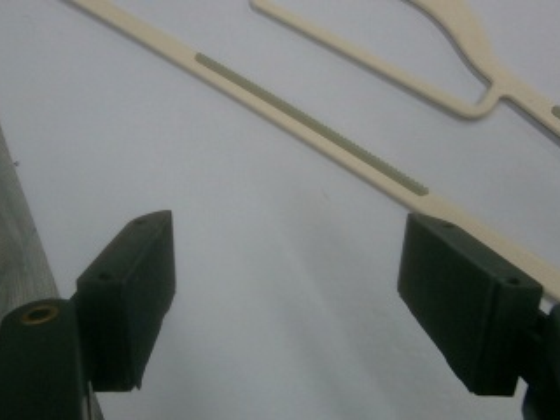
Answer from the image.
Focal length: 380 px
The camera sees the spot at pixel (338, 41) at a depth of 22 centimeters.
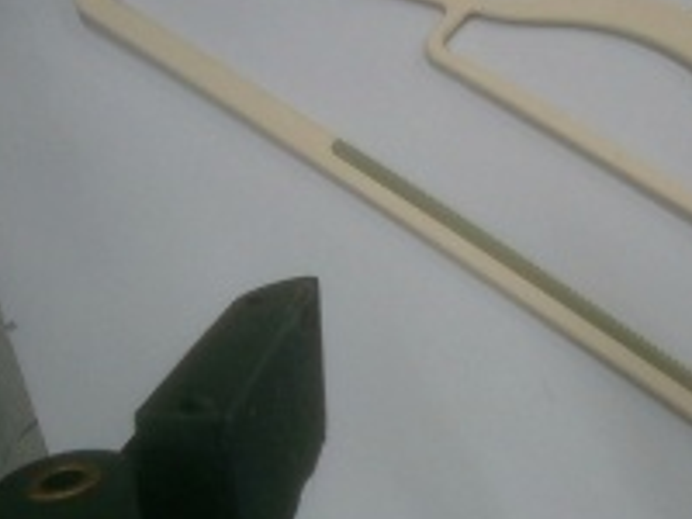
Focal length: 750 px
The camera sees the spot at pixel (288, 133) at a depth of 27 centimeters.
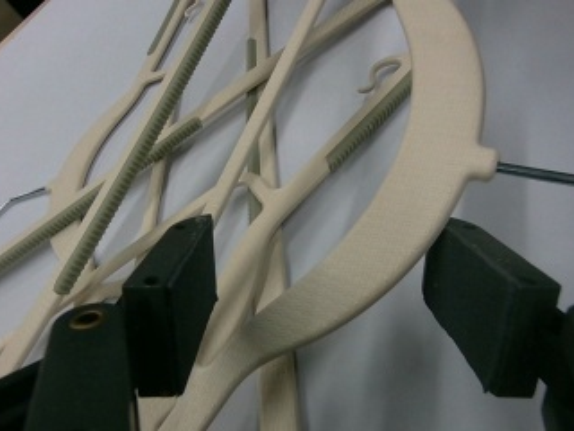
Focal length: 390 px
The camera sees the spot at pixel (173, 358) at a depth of 7 centimeters.
